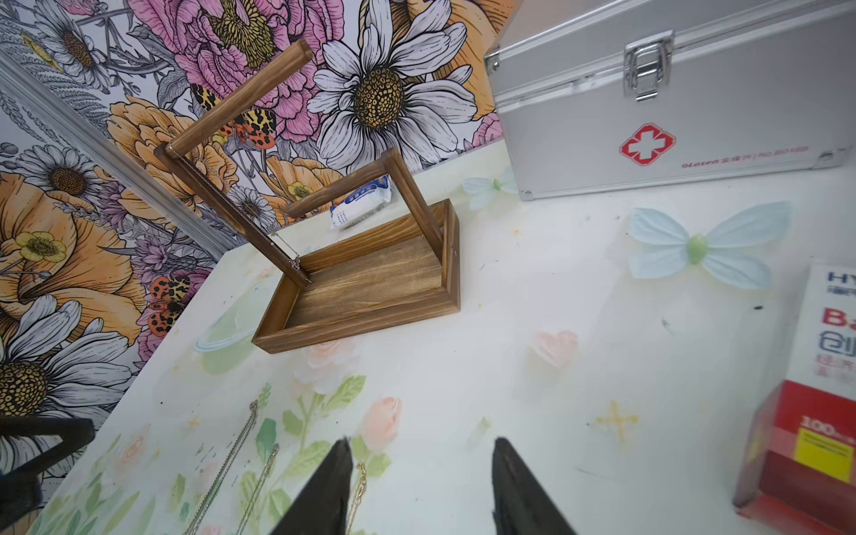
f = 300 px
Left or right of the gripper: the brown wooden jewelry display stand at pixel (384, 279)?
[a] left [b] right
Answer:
a
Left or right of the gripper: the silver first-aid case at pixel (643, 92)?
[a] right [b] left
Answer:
a
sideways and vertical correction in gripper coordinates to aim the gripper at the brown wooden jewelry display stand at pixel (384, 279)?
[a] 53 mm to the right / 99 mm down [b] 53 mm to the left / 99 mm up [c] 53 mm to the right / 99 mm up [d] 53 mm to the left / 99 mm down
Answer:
d
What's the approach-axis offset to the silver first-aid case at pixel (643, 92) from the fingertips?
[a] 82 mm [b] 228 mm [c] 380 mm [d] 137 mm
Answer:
b
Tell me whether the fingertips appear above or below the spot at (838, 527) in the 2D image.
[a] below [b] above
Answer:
b
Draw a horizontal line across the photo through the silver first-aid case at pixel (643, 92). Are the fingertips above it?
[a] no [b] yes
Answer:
a
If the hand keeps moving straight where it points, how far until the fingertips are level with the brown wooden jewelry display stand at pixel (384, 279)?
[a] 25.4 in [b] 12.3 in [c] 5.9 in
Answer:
b
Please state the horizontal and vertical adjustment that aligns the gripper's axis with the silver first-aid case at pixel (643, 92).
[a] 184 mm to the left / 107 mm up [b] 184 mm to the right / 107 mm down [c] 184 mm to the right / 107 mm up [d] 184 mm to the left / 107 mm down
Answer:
c
